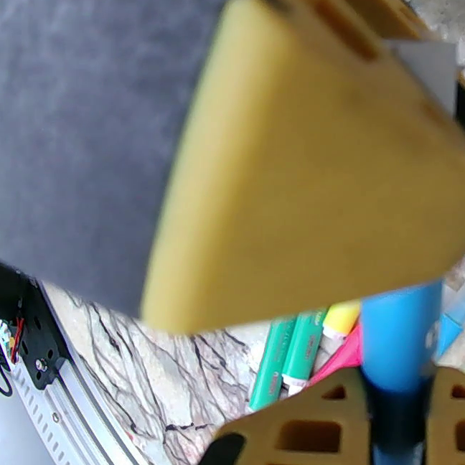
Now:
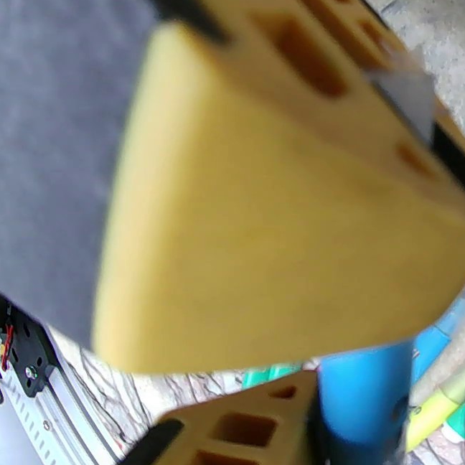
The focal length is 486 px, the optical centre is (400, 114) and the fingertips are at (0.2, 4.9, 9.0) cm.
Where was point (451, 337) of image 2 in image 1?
[462, 327]
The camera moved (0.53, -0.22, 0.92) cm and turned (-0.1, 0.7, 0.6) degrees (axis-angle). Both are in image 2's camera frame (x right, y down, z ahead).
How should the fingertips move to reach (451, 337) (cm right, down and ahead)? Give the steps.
In image 1: (462, 327)
Lens distortion: too large to triangulate
Depth ≈ 21.3 cm
Right of the camera ≈ 2.4 cm
Down from the camera ≈ 10.7 cm
From the fingertips = (right, down, depth) - fingertips = (2.4, 10.7, 21.3) - (0.2, 4.9, 9.0) = (2.2, 5.8, 12.3) cm
Is that point where the fingertips would close? no
